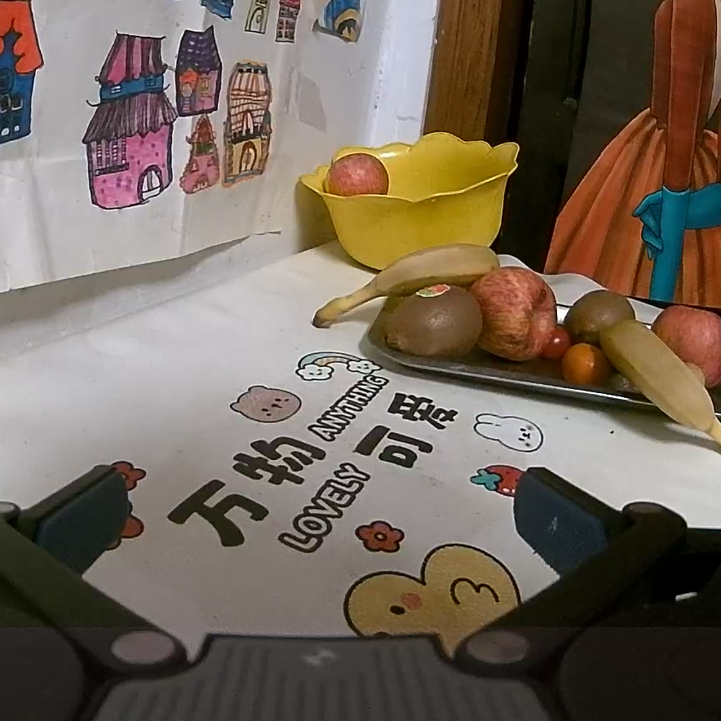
Of the red apple seen at (358, 173) and the small orange seen at (585, 364), is the small orange seen at (585, 364) the one that isn't nearer the camera?
[a] yes
[b] no
Answer:
b
If the arm adds an item to the left end of the row formed by the small orange seen at (585, 364) and the brown kiwi seen at (440, 320), which one does it go next to, the small orange seen at (585, 364) or the brown kiwi seen at (440, 320)?
[a] the small orange
[b] the brown kiwi
Answer:
b
If the gripper were lined up over the brown kiwi seen at (440, 320) but meant to reach the small orange seen at (585, 364), which way should it shift in the image, right or left?
[a] left
[b] right
Answer:
b
In a depth visualization where nearer surfaces are drawn brighter, which would appear darker, the small orange seen at (585, 364) or the red apple seen at (358, 173)?
[a] the red apple
[b] the small orange
Answer:
a
If this photo were flipped upside down, would the red apple seen at (358, 173) appear below the small orange seen at (585, 364)?
[a] yes
[b] no
Answer:
a
